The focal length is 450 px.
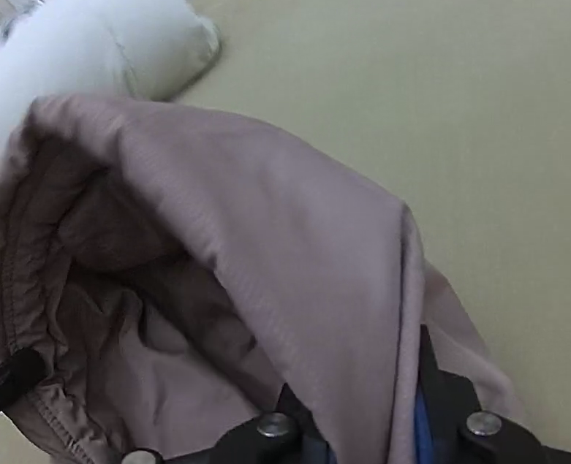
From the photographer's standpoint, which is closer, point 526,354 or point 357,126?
point 526,354

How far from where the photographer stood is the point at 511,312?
0.695ft

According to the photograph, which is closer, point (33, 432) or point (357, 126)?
point (33, 432)

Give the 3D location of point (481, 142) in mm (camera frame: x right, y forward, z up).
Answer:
(138, 293, 64)

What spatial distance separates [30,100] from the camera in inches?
20.66

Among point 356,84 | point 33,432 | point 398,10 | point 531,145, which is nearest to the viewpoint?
point 33,432

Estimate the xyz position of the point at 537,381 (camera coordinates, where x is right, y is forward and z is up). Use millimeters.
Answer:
(118, 184, -75)

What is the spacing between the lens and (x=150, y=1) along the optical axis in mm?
563

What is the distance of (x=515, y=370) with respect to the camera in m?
0.19

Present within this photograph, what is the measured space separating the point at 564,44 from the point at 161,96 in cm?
51.6

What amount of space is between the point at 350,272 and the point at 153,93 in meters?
0.57

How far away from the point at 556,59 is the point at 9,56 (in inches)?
27.43

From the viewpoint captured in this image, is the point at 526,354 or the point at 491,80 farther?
the point at 491,80

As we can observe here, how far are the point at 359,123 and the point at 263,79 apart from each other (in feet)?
0.63

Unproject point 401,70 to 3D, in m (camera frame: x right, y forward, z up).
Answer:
(0.105, 0.394, 0.153)

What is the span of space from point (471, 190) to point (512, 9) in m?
0.25

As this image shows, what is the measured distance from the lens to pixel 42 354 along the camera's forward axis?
0.20 meters

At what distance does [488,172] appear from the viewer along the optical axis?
274mm

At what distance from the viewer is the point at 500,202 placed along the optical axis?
0.26 metres

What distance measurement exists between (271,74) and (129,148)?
42.1cm

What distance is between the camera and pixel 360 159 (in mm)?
345

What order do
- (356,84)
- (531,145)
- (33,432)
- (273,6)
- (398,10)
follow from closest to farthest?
1. (33,432)
2. (531,145)
3. (356,84)
4. (398,10)
5. (273,6)

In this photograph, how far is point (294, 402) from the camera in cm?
9.4
